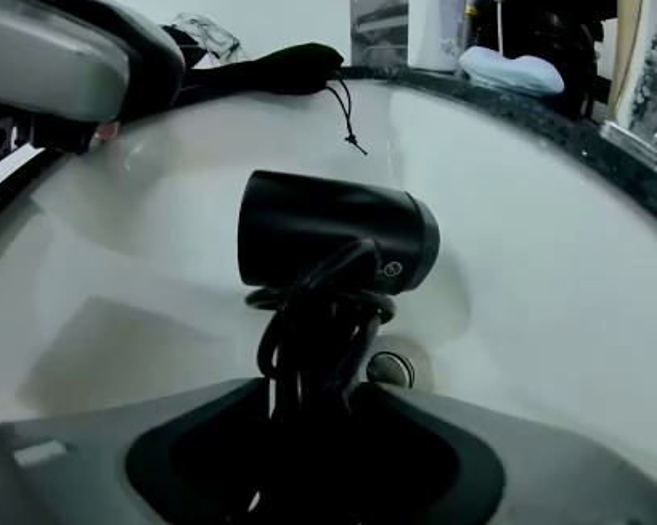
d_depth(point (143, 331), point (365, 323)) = 2.8 inches
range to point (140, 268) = 7.5 inches
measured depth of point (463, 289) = 7.0 inches
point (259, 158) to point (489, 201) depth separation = 2.8 inches
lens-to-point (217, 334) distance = 7.5 inches
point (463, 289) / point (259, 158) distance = 8.4 inches
